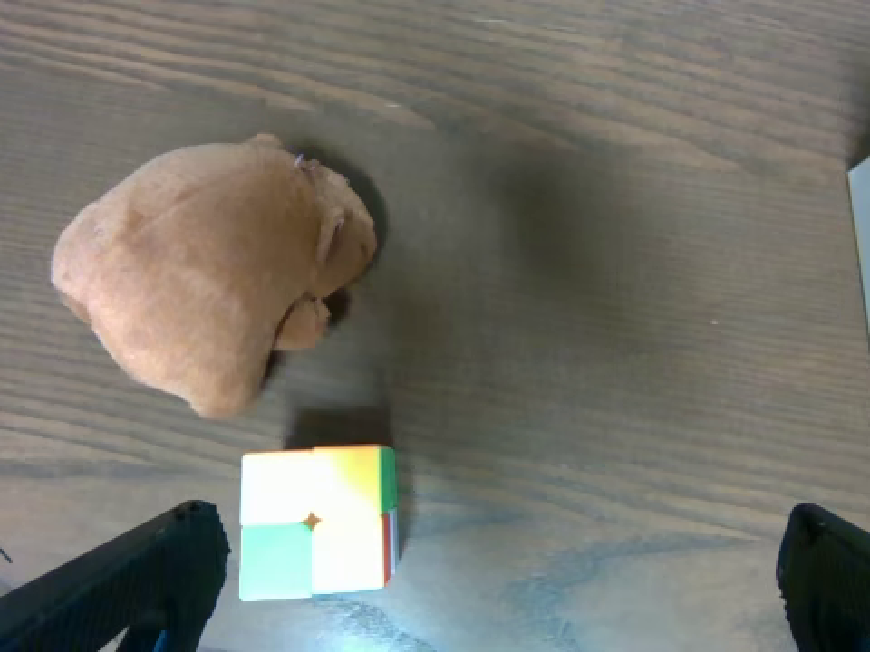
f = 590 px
Operator: Suppose the brown plush toy moved straight down the image without any sideways drift. Would it end up in the right half of the frame?
Robot: No.
Operator: Should someone push the brown plush toy rightward, as the camera sees it, to bring it within the gripper's reach?
Robot: Yes.
